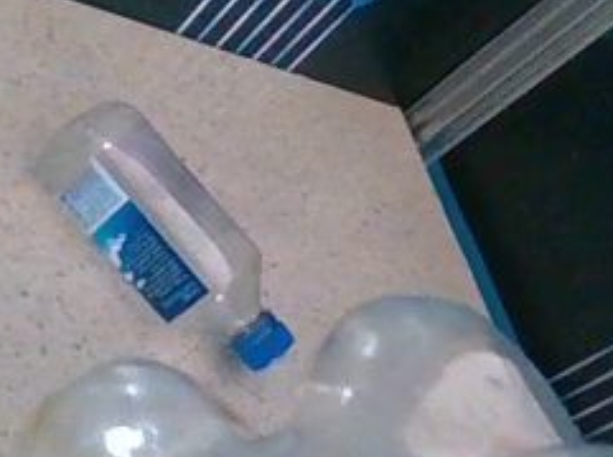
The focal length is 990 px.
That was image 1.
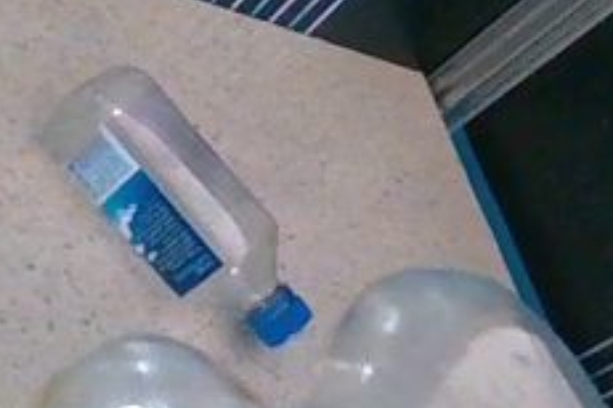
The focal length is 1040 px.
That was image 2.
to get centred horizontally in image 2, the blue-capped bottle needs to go right.
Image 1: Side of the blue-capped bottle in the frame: left.
